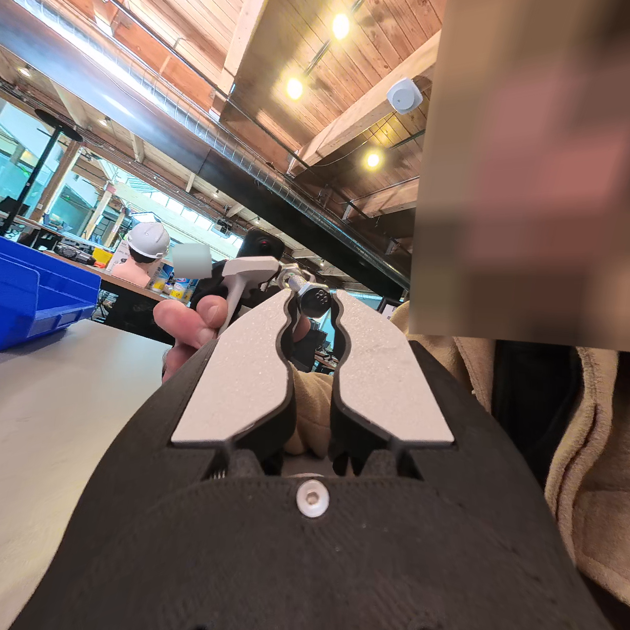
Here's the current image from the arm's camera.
farther one between pixel (55, 463) and pixel (192, 163): pixel (192, 163)
range to pixel (592, 497) (m): 0.18
pixel (371, 213) farther than pixel (242, 162) by (m): 0.62
